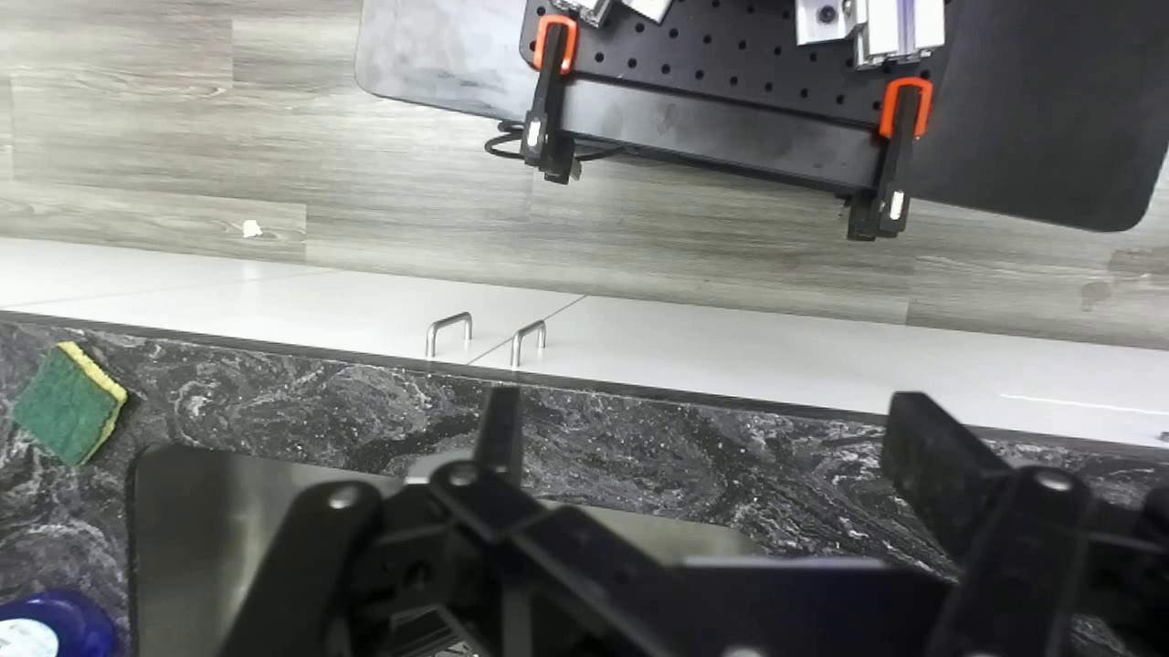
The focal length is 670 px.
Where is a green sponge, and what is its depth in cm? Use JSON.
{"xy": [65, 411], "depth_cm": 55.6}
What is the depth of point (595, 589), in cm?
8.2
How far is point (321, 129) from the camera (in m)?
1.373
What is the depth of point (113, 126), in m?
1.445
